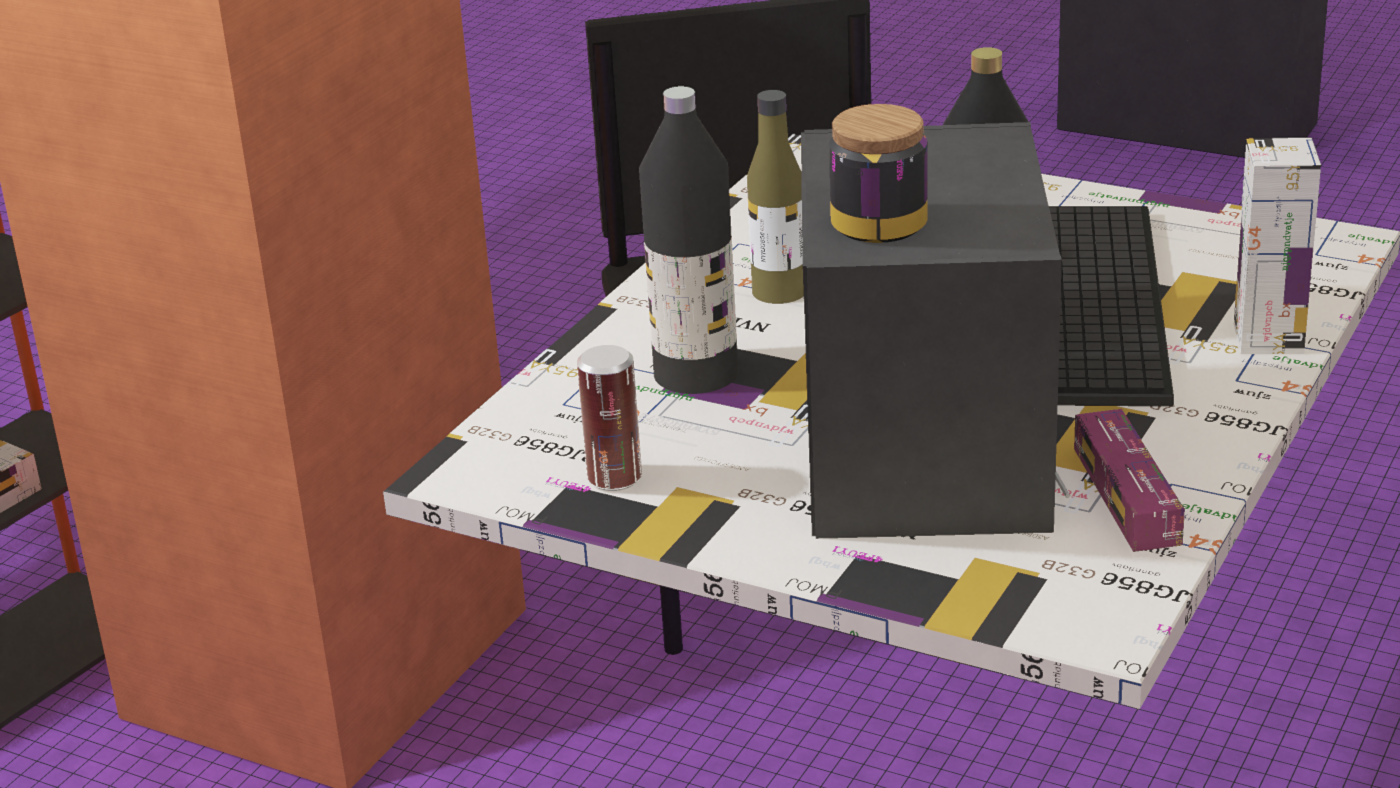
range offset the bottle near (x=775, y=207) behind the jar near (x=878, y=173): 1.6 feet
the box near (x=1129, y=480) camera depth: 6.9 feet
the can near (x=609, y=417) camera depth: 7.1 feet
